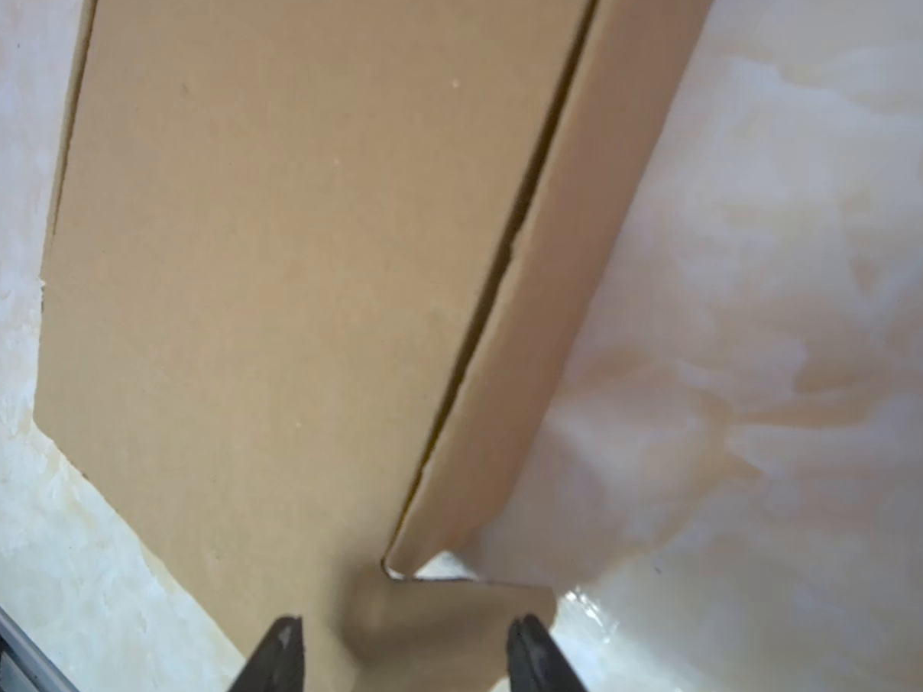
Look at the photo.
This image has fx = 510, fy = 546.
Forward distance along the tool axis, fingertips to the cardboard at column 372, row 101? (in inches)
About 1.6 in.
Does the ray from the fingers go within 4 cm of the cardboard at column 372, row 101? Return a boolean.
False
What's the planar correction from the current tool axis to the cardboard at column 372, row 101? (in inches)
Left by 0.1 in; up by 3.3 in.
